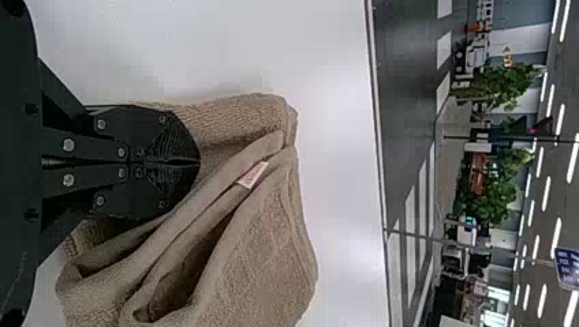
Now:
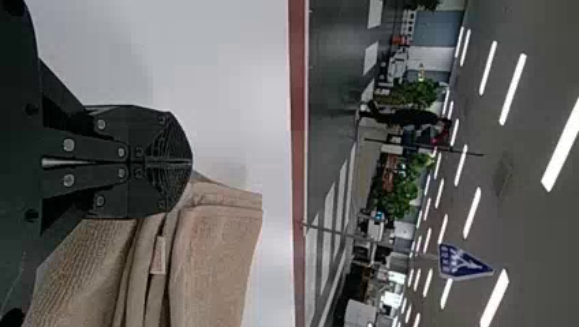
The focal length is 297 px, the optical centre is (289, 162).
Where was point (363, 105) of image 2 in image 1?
[440, 101]
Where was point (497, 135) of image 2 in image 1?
out of view
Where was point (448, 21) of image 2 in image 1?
out of view
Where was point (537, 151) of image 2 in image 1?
out of view
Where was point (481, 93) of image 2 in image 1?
out of view
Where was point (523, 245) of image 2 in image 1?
out of view
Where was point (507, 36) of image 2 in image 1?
out of view
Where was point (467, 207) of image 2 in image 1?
out of view
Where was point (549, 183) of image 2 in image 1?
out of view
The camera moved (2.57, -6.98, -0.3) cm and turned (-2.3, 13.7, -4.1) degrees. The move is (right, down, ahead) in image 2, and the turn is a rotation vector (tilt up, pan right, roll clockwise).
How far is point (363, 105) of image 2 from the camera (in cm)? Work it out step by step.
Match in image 1: (440, 101)
Lens distortion: small
Corrected for the turn = (440, 101) rotated by (2.3, -13.7, 4.1) degrees = (364, 102)
Shift in y = 102 - 105 = -3 px, too small to triangulate
Estimated depth ≈ 689.4 cm
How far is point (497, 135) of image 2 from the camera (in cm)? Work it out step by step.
Match in image 1: out of view, so can't triangulate
Estimated depth ≈ 567.8 cm
